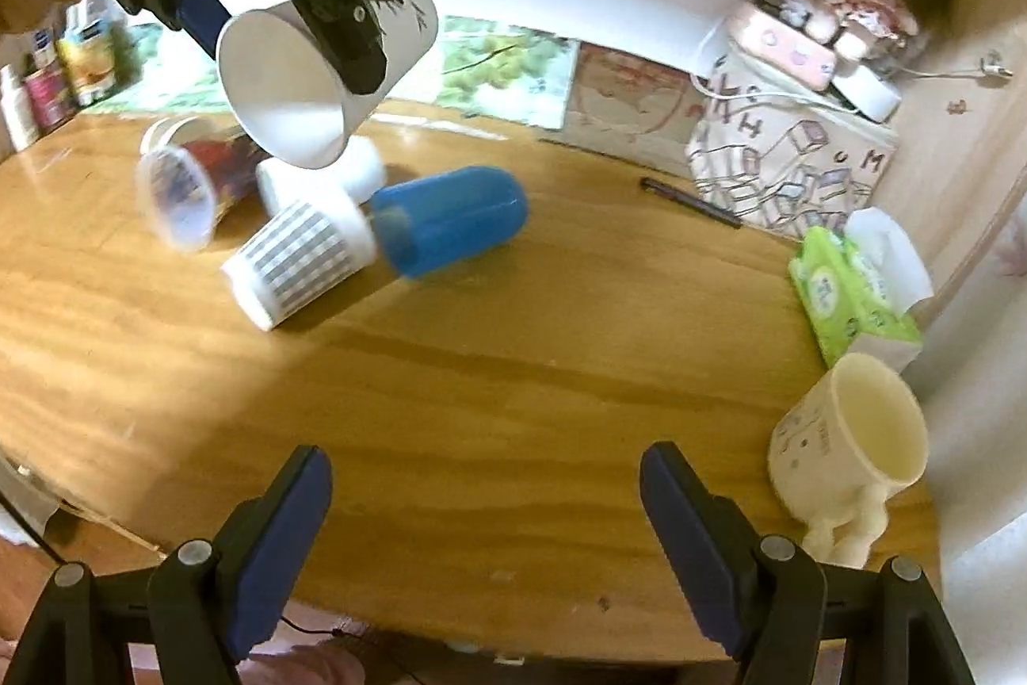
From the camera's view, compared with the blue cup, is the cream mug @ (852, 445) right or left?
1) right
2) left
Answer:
1
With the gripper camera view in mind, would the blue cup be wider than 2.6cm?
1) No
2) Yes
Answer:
2
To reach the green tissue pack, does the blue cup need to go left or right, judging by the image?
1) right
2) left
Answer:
1
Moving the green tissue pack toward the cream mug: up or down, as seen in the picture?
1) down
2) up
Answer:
1
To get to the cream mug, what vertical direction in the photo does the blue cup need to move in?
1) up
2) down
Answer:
2
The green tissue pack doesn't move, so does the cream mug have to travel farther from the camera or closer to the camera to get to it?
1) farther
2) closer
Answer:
1
